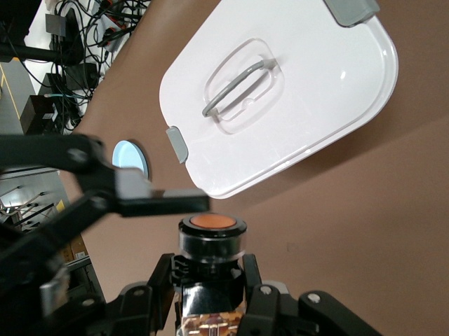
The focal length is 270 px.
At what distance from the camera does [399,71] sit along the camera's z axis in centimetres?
37.2

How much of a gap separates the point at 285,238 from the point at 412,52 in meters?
0.37

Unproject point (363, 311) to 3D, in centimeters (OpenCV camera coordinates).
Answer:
(23.4, 24.5, 46.0)

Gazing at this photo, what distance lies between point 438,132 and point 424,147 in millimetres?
25

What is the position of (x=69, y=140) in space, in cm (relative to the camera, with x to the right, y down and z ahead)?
(-8.7, -1.6, 14.9)

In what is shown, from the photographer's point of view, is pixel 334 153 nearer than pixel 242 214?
Yes

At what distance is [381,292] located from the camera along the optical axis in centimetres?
43.5

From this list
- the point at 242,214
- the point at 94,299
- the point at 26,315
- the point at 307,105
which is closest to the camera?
the point at 94,299

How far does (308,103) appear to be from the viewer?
0.31m

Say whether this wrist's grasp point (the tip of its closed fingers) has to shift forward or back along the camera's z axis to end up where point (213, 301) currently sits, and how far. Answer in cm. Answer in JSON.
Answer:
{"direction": "back", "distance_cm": 3.8}

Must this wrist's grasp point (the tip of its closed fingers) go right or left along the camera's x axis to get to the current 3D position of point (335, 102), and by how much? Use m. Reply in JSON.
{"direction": "right", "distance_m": 0.127}

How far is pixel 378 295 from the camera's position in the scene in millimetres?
440

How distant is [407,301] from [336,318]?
1.401 ft

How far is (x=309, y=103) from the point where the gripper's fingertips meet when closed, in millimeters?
223

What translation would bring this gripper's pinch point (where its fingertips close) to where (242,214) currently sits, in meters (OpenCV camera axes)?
(0.046, 0.040, 0.433)

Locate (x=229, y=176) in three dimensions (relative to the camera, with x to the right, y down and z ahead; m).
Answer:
(0.004, 0.010, 0.399)

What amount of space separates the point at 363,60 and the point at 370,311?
409 mm

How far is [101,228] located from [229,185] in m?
0.88

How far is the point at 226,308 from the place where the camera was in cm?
12.7

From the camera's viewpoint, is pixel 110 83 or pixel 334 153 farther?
pixel 110 83

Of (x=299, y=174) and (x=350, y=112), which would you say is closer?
(x=350, y=112)

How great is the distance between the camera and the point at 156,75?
27.76 inches

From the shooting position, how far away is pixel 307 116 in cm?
31.1

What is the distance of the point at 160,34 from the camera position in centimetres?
66.8

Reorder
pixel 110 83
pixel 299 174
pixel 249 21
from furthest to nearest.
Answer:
pixel 110 83 > pixel 299 174 > pixel 249 21

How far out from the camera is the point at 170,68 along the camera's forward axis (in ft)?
1.45

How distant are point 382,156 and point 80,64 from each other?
3.207 ft
